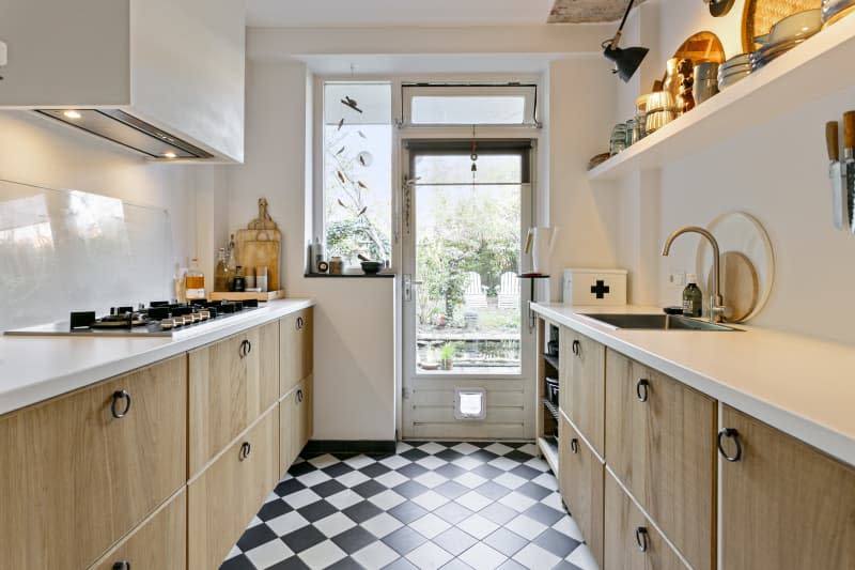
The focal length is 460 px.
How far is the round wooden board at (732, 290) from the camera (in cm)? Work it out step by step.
Opposite edges: (732, 251), (732, 322)
True size ~ 27.9 cm
Size in pixels = 322 - 251 = 71 px
Depth = focal length * true size / size in pixels = 460 * 27.9 / 71 = 180.8 cm
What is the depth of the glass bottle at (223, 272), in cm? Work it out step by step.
Opposite edges: (225, 248), (220, 291)
True size ~ 26.7 cm
Size in pixels = sqrt((225 - 220)**2 + (291 - 248)**2) = 43 px
Depth = focal length * true size / size in pixels = 460 * 26.7 / 43 = 285.6 cm
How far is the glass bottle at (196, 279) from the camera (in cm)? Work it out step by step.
Opposite edges: (192, 258), (195, 299)
True size ~ 22.1 cm
Size in pixels = sqrt((195 - 192)**2 + (299 - 258)**2) = 41 px
Depth = focal length * true size / size in pixels = 460 * 22.1 / 41 = 248.0 cm
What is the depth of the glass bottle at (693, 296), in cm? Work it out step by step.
Opposite edges: (692, 274), (692, 317)
True size ~ 18.3 cm
Size in pixels = 317 - 274 = 43 px
Depth = focal length * true size / size in pixels = 460 * 18.3 / 43 = 195.8 cm
